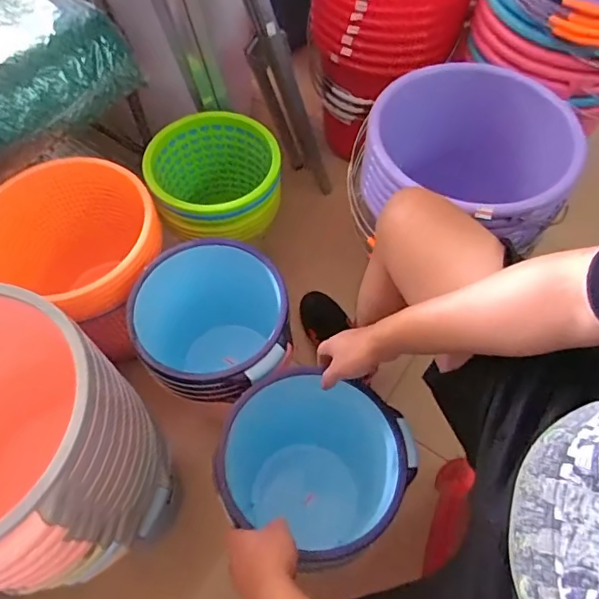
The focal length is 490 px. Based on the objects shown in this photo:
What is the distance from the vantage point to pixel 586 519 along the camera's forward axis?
0.34 meters

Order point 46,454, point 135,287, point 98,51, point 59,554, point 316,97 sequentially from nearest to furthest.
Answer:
point 59,554, point 46,454, point 135,287, point 98,51, point 316,97

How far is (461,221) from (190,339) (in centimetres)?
55.8

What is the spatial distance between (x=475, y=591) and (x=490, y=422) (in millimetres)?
162

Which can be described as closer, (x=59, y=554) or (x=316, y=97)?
(x=59, y=554)

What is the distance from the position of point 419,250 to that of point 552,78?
55.1 cm

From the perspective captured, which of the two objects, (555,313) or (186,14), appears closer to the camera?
(555,313)

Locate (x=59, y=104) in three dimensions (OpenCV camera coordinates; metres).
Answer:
(-0.419, -0.341, 0.862)

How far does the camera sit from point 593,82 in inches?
35.27

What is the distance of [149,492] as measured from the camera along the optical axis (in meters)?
0.62

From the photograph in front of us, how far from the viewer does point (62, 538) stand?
0.43 metres

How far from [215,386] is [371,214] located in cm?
40.0

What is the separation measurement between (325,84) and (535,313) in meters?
0.88

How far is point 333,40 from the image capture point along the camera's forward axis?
1.03 meters

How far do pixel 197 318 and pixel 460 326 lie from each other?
1.841 feet

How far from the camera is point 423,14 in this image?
948 millimetres

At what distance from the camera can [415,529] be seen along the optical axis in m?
0.91

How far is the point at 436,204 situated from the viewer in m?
0.63

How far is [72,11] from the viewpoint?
88.6 cm

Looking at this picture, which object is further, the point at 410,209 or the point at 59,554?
the point at 410,209

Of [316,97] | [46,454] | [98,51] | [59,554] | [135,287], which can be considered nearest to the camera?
[59,554]

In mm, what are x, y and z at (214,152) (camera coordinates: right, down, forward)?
(-175, -304, 1020)

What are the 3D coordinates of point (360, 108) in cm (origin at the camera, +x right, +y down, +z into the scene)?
(14.0, -43.8, 113.5)
